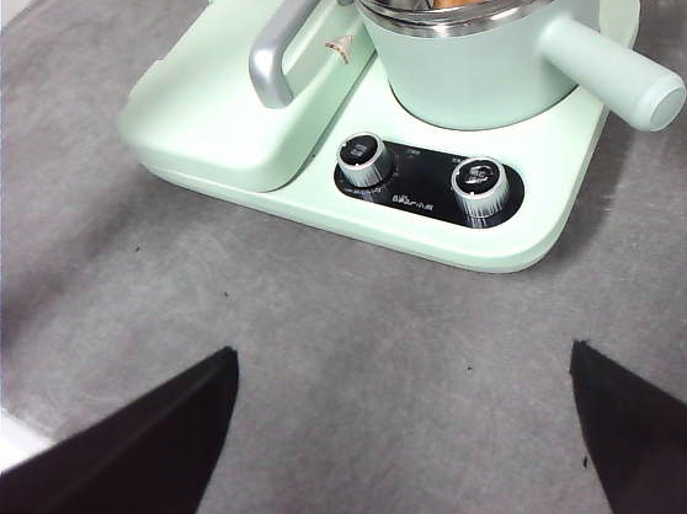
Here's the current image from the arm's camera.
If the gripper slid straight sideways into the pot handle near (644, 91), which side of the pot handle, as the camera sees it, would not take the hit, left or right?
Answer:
right
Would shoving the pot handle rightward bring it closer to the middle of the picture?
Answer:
no
